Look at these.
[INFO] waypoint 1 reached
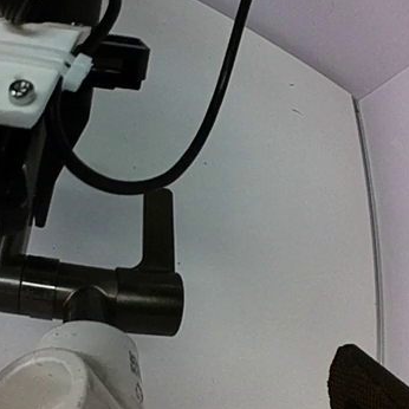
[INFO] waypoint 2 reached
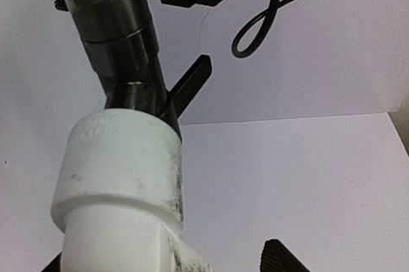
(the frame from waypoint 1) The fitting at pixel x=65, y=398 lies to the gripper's left.
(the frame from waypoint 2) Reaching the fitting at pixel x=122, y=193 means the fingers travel 1.4 cm to the left, 4.3 cm up and 1.4 cm back.
